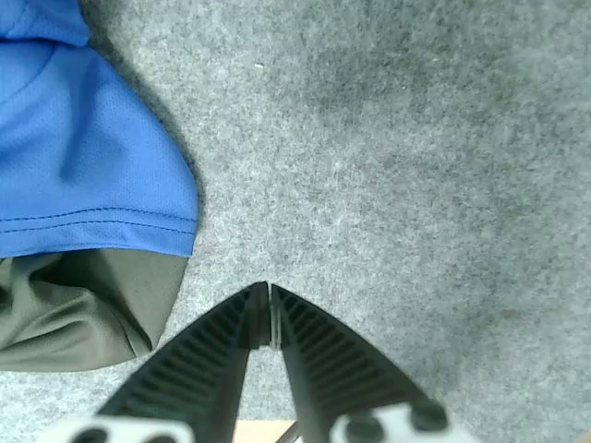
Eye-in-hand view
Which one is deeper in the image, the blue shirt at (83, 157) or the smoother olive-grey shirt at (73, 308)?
Comparing how far the smoother olive-grey shirt at (73, 308) and the blue shirt at (83, 157) are from the camera, the farther is the smoother olive-grey shirt.
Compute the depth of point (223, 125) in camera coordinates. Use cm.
From the viewpoint of this photo, point (223, 125) is 18.1 cm away.
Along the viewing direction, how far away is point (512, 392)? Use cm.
The camera sees point (512, 392) at a depth of 24.8 cm.
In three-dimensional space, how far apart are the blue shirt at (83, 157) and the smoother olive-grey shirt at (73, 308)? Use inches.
The real-world distance between the blue shirt at (83, 157) and the smoother olive-grey shirt at (73, 308) is approximately 2.7 in.
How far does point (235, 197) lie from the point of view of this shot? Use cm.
In this image, the depth of point (235, 197) is roughly 19.5 cm.
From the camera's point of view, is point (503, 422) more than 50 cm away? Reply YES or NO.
NO.
